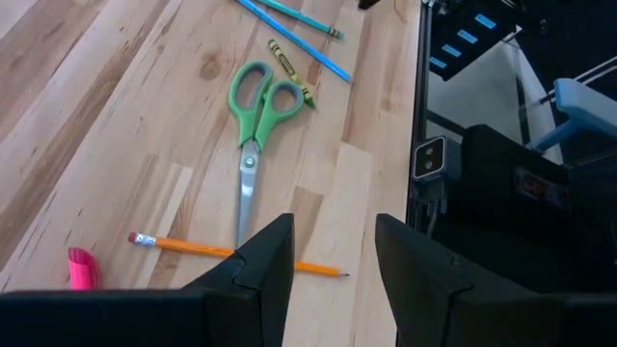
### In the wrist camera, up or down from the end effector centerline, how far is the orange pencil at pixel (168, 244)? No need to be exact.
Down: 8 cm.

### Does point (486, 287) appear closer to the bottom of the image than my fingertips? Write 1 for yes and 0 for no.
1.

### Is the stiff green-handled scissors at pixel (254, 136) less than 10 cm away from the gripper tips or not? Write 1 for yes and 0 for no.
0

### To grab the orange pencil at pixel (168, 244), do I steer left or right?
Left.

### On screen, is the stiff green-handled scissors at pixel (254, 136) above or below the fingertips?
Above.

